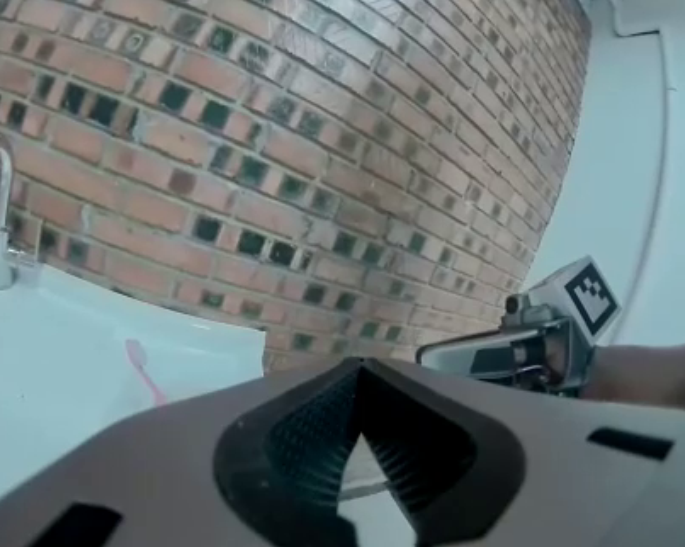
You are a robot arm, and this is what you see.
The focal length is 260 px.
depth check: the spot at pixel (476, 318) beyond the spot at pixel (366, 338)?
(1) No (2) Yes

2

What's the depth of the spot at pixel (514, 400) in this frame?
(1) 67 mm (2) 21 mm (3) 11 mm (4) 37 mm

1

Could you work out the distance between the spot at pixel (427, 180) and the spot at pixel (327, 60)?
(1) 1029 mm (2) 332 mm (3) 189 mm (4) 585 mm

2

Can you tell how far the spot at pixel (164, 287) is from the camera?
(1) 425 mm (2) 212 mm (3) 851 mm

1

Report the depth value at the spot at pixel (427, 180).
(1) 190 mm (2) 320 mm (3) 537 mm

3

Which is closer to the camera if you compare the spot at pixel (327, 60) and the spot at pixel (286, 335)?
(1) the spot at pixel (327, 60) (2) the spot at pixel (286, 335)

1

dist the spot at pixel (164, 287) to the spot at pixel (476, 318)?
(1) 1302 mm (2) 873 mm

2

I'm wondering how far the spot at pixel (366, 338) is from the spot at pixel (286, 335).
(1) 203 mm (2) 106 mm

1

